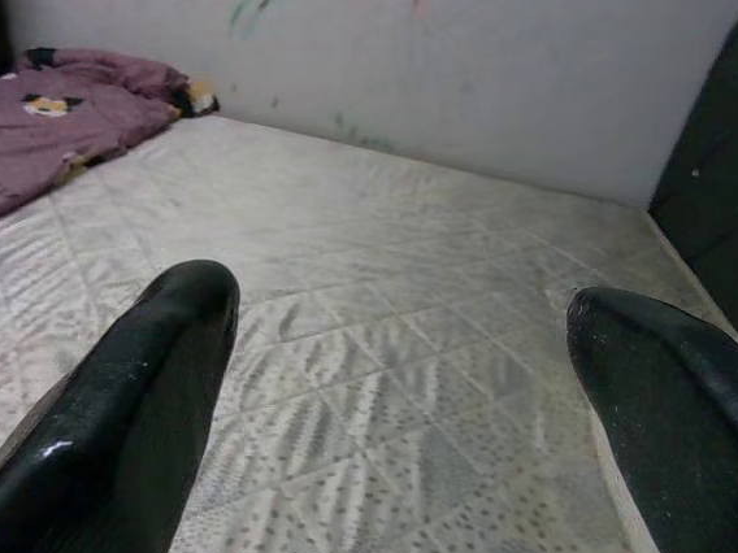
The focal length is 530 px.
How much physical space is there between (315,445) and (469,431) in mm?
182

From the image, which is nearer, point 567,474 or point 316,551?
point 316,551

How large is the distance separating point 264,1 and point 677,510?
1.463m

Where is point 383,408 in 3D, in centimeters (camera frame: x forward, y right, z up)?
(62.1, 1.7, -15.4)

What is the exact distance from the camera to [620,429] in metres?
0.085

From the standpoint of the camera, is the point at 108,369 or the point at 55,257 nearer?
the point at 108,369

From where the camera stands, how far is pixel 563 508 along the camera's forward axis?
0.547m

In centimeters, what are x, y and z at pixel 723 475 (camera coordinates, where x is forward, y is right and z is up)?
(6.3, 4.2, -2.4)

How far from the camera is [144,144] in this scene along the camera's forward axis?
1181mm

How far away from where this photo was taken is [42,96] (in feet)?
4.010

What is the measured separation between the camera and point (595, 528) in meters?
0.533

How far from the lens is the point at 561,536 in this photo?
51.8 centimetres

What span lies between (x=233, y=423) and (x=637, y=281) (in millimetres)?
805

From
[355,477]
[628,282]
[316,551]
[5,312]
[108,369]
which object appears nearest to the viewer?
[108,369]

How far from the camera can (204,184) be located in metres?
1.051

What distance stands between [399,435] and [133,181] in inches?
29.40

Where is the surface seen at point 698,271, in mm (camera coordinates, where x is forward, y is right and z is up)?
(1040, 656, 9)

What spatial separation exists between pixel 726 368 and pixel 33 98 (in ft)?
4.826

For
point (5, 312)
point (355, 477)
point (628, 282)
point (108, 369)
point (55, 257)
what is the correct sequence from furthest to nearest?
point (628, 282)
point (55, 257)
point (5, 312)
point (355, 477)
point (108, 369)

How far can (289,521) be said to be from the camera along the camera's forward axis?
1.584ft

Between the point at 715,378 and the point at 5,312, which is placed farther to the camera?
the point at 5,312

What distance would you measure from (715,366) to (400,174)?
48.93 inches

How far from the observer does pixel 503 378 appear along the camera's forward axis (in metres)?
0.704
